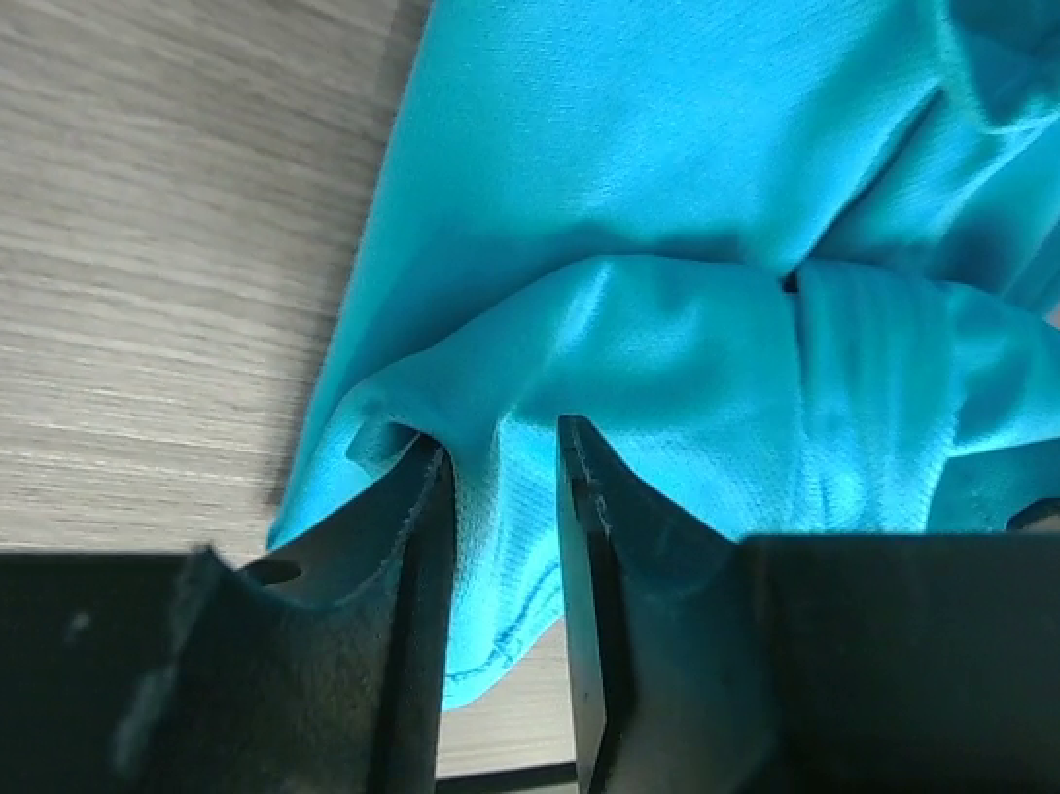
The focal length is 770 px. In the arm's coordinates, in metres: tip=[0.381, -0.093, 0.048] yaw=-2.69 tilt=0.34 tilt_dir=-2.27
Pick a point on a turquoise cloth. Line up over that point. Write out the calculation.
Turquoise cloth: pixel (765, 143)
Spot straight below the gripper: (513, 424)
Error right in the image ≈ 0.064 m
Error up in the image ≈ 0.037 m
Image right, in the arm's axes = (cos(yaw), sin(yaw)) = (cos(-2.69), sin(-2.69)) = (-0.900, -0.436)
Image up, in the arm's axes = (-sin(yaw), cos(yaw)) = (0.436, -0.900)
Move = error right × image right + error up × image up = 0.064 × (-0.900, -0.436) + 0.037 × (0.436, -0.900) = (-0.041, -0.061) m
New position = tip + move = (0.381, -0.093) + (-0.041, -0.061) = (0.340, -0.154) m
Length of the move = √((-0.041)² + (-0.061)²) = 0.073 m
Lined up to begin with (within 0.02 m)? 0.073 ≥ 0.02, so no
